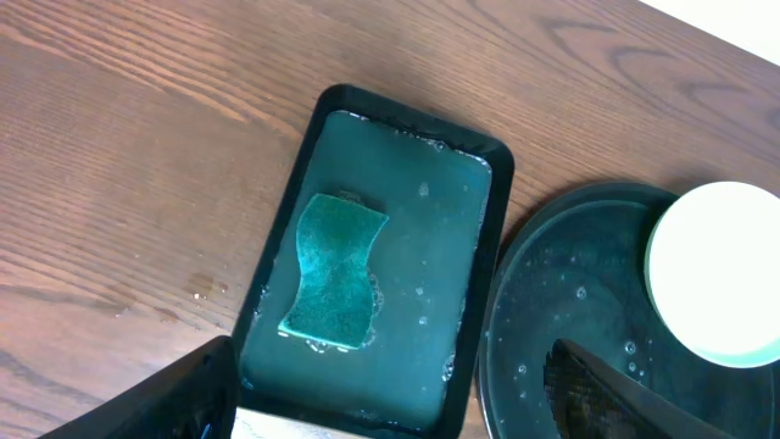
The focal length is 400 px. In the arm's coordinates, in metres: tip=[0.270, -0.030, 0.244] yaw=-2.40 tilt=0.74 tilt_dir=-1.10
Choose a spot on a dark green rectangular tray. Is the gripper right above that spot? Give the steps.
Dark green rectangular tray: at (425, 244)
Where the gripper would land: (323, 332)
Error right in the image ~ 0.091 m
Error up in the image ~ 0.078 m
Image right, in the arm's axes = (cos(yaw), sin(yaw)) = (cos(-2.40), sin(-2.40)) = (-0.737, -0.675)
Image up, in the arm's axes = (-sin(yaw), cos(yaw)) = (0.675, -0.737)
Move = error right * image right + error up * image up = 0.091 * (-0.737, -0.675) + 0.078 * (0.675, -0.737) = (-0.014, -0.119) m
New position = tip + move = (0.270, -0.030) + (-0.014, -0.119) = (0.256, -0.149) m
Distance to move = sqrt((-0.014)**2 + (-0.119)**2) = 0.120 m
Lined up (within 0.02 m)? 0.120 >= 0.02, so no
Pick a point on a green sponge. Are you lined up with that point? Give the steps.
Green sponge: at (335, 271)
Where the gripper would land: (323, 332)
Error right in the image ~ 0.009 m
Error up in the image ~ 0.048 m
Image right, in the arm's axes = (cos(yaw), sin(yaw)) = (cos(-2.40), sin(-2.40)) = (-0.737, -0.675)
Image up, in the arm's axes = (-sin(yaw), cos(yaw)) = (0.675, -0.737)
Move = error right * image right + error up * image up = 0.009 * (-0.737, -0.675) + 0.048 * (0.675, -0.737) = (0.026, -0.041) m
New position = tip + move = (0.270, -0.030) + (0.026, -0.041) = (0.296, -0.071) m
Distance to move = sqrt(0.026**2 + (-0.041)**2) = 0.049 m
Lined up (within 0.02 m)? 0.049 >= 0.02, so no
